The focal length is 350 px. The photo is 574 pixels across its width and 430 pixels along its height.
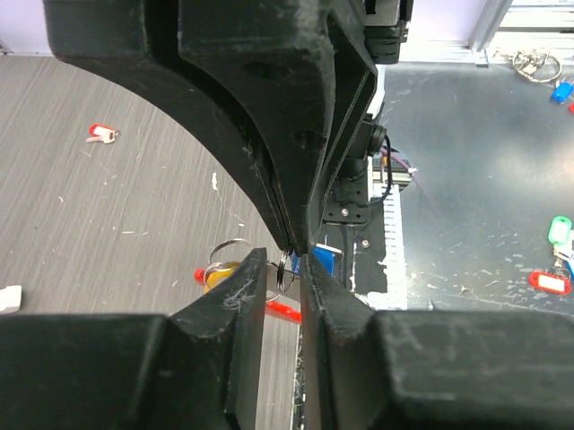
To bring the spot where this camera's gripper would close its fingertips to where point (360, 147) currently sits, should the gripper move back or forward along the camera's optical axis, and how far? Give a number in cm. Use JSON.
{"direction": "forward", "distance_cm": 28.6}

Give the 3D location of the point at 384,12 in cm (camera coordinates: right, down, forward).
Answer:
(2.5, -5.3, 9.1)

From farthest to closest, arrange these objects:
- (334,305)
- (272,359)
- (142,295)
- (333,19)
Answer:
1. (142,295)
2. (272,359)
3. (334,305)
4. (333,19)

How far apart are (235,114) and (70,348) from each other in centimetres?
6.3

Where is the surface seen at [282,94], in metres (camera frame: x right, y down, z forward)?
(-0.001, -0.023, 0.066)

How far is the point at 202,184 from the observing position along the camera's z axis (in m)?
0.56

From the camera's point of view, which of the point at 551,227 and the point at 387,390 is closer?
the point at 387,390

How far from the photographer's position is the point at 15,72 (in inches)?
27.47

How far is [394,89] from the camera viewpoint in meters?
0.63

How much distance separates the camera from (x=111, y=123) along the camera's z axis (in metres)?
0.62

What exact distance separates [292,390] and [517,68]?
0.67m

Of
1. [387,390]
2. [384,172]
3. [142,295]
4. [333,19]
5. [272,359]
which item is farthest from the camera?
[384,172]

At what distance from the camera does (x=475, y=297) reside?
457mm

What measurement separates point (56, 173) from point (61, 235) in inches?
4.75

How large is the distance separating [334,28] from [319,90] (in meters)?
0.01

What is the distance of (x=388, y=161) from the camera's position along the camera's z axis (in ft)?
1.83

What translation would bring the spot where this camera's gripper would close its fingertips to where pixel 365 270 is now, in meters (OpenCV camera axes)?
(0.109, 0.057, 0.330)

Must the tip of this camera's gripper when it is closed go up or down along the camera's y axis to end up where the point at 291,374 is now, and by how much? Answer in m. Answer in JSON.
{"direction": "down", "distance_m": 0.175}

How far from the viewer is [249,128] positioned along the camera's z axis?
92mm

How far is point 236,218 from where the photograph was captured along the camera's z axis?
52.7 centimetres

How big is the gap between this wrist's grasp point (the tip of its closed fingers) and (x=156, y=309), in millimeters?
379

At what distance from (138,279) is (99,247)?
3.30 inches

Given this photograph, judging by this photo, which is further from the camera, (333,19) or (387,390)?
(333,19)

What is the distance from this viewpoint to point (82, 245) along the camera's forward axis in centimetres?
51.6

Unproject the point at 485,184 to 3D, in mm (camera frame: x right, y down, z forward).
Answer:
(304, -50, 534)

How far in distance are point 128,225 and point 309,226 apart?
46.7 cm

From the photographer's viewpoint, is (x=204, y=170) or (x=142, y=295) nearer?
(x=142, y=295)
